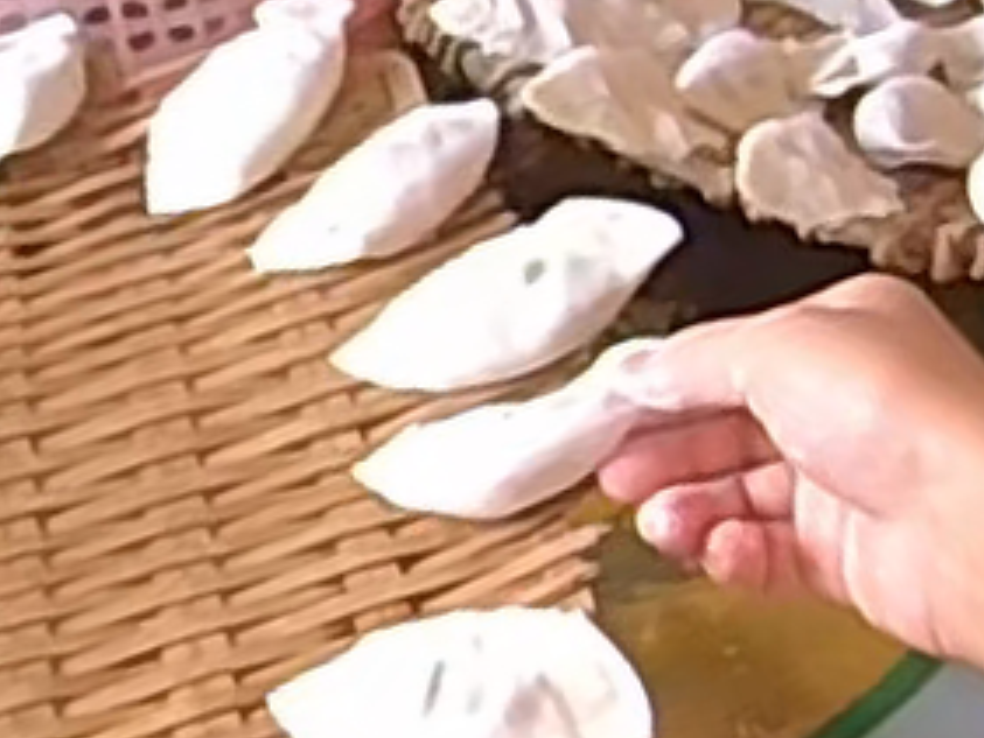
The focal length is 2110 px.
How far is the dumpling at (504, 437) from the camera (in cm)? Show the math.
Edges: (354, 472), (654, 355)
Actual span ≈ 7.2 cm
Span in pixels = √((654 − 354)² + (472 − 355)²) = 322 px
Depth = focal length × actual span ÷ span in pixels = 2110 × 7.2 ÷ 322 = 47.2 cm
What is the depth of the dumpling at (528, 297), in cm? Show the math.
Edges: (351, 382), (677, 220)
Actual span ≈ 8.7 cm
Span in pixels = √((677 − 351)² + (382 − 220)²) = 364 px
Depth = focal length × actual span ÷ span in pixels = 2110 × 8.7 ÷ 364 = 50.4 cm
